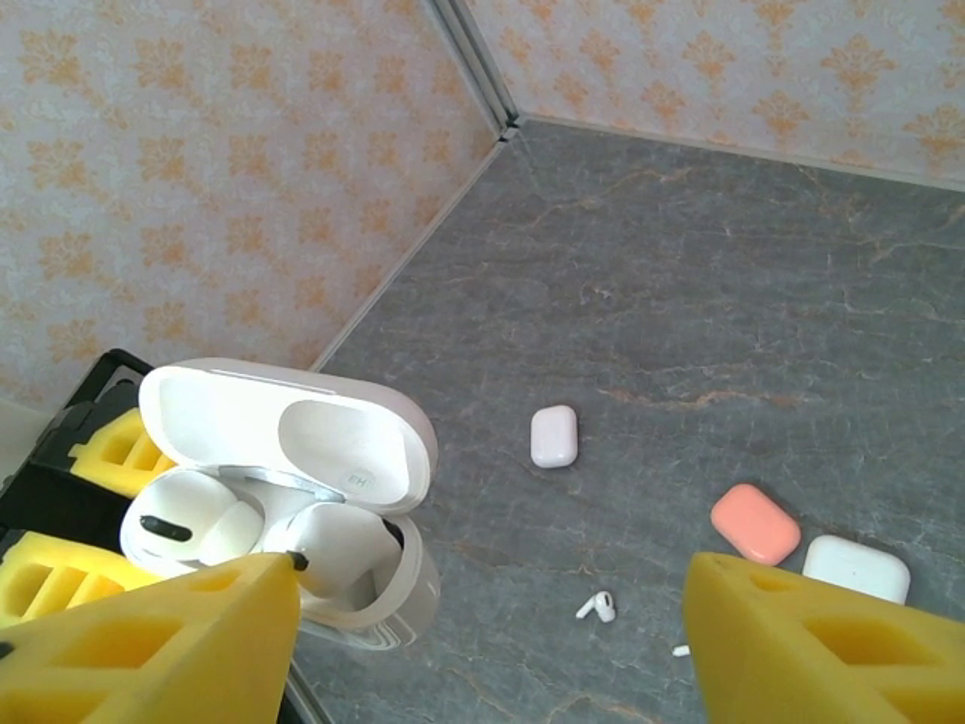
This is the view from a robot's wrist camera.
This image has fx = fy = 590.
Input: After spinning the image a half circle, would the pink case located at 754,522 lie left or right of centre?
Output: left
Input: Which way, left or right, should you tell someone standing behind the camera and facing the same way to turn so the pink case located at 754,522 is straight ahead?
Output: right
